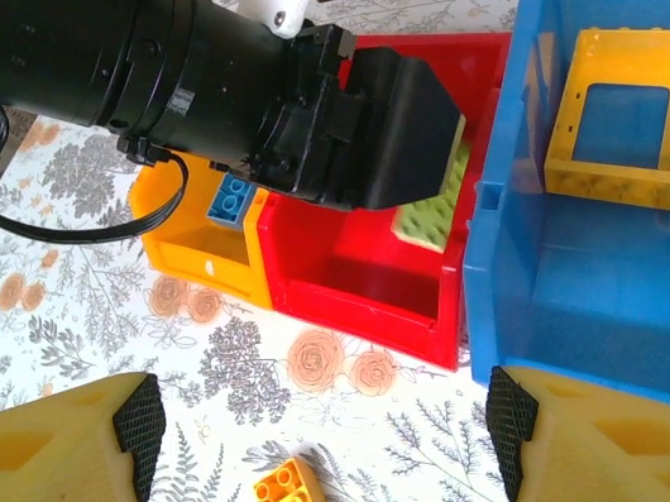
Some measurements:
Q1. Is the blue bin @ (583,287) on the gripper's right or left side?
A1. The answer is right.

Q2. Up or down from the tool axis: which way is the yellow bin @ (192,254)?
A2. It's down.

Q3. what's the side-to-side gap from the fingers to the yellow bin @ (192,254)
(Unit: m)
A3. Should be 0.088 m left.

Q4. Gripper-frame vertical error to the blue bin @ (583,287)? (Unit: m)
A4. The gripper should go 0.082 m down.

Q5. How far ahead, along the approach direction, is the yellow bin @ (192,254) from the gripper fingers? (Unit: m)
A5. Close to 0.233 m.

